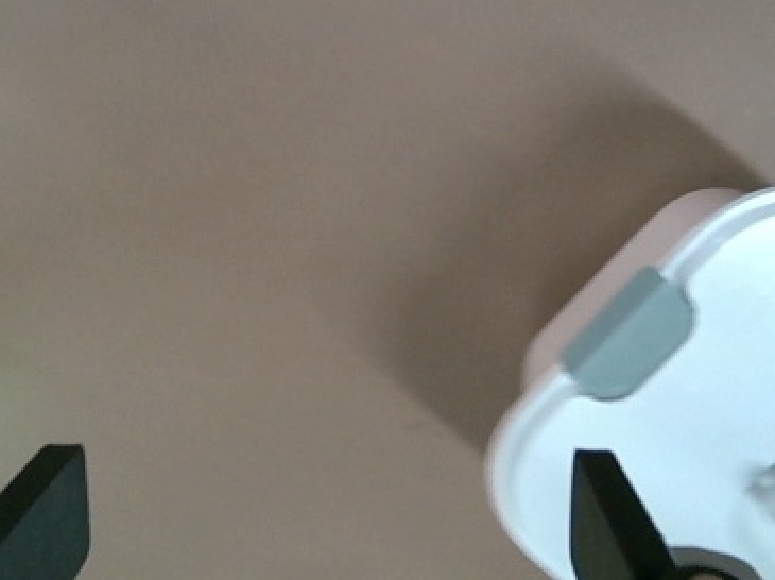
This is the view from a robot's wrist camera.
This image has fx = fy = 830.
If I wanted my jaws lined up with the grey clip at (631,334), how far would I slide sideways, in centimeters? Right 12.5 cm.
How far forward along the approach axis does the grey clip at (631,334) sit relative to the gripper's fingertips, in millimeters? 212 mm.
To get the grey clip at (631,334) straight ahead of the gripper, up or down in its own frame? Down.
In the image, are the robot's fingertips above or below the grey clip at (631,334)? Below.
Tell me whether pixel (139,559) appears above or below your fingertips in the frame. Below.
